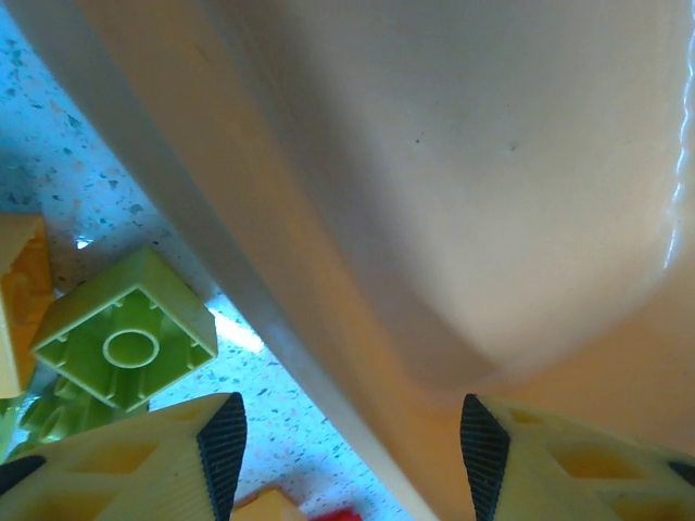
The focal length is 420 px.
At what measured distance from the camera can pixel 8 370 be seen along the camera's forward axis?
91 millimetres

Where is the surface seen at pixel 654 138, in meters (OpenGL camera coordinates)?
(0.112, 0.044, -0.152)

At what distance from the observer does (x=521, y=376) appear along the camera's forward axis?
0.20m

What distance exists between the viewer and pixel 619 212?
16.6 cm

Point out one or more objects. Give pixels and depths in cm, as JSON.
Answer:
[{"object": "upturned green lego", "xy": [125, 342], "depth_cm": 11.2}]

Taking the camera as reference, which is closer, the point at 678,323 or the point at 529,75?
the point at 529,75

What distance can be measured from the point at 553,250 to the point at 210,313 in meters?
0.13

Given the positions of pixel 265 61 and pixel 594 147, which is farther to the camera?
pixel 594 147

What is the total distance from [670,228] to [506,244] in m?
0.08

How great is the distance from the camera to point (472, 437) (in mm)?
85

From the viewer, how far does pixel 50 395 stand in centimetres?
12.8

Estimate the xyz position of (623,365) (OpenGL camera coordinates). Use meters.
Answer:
(0.120, -0.046, -0.182)

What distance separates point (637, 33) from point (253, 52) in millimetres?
117

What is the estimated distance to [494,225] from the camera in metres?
0.15

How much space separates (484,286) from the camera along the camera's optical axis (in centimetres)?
16.4

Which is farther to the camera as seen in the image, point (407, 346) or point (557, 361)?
point (557, 361)

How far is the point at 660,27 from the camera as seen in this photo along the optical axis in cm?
13.0

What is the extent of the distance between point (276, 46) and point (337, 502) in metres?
0.21
